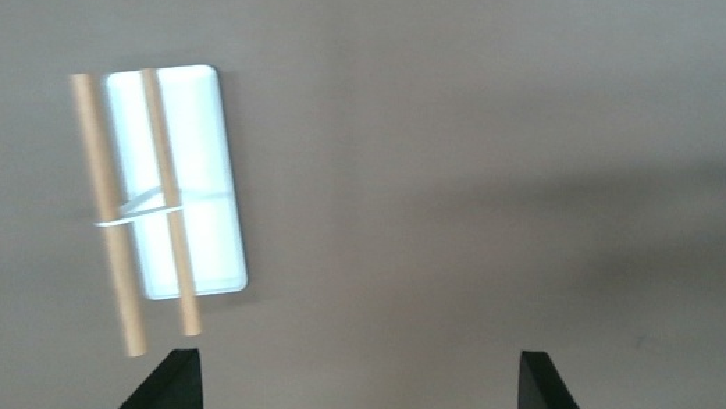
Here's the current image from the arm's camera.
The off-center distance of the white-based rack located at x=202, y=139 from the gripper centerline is 18.5 cm left.
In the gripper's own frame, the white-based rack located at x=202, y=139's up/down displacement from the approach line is 6.9 cm up.
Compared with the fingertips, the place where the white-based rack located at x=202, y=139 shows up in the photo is higher.
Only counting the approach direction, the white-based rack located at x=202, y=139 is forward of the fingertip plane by 38.9 cm.
